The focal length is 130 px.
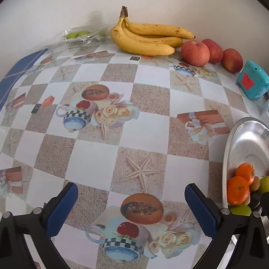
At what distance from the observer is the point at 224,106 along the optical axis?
0.684 feet

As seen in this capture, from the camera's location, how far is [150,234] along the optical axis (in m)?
0.121

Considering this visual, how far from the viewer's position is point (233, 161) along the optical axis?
16.1 centimetres

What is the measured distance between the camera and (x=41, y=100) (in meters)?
0.216

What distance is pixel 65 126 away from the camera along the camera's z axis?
18.8cm

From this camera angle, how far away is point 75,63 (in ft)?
0.870

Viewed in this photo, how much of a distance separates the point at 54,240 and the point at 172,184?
0.187 meters

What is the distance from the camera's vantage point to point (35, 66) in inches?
11.57

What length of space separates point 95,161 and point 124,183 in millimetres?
49

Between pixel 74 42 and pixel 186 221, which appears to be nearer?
pixel 186 221

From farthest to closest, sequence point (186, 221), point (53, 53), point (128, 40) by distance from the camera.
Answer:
1. point (53, 53)
2. point (128, 40)
3. point (186, 221)

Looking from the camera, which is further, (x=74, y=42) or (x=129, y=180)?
(x=74, y=42)

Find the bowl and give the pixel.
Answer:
(254, 134)

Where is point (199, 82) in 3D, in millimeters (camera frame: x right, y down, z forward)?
(137, -112, 233)

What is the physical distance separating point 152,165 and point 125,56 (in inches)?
10.09

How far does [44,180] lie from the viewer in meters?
0.148

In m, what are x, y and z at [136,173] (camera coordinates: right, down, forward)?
(0.003, 0.050, 0.157)

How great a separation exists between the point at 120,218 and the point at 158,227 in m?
0.048
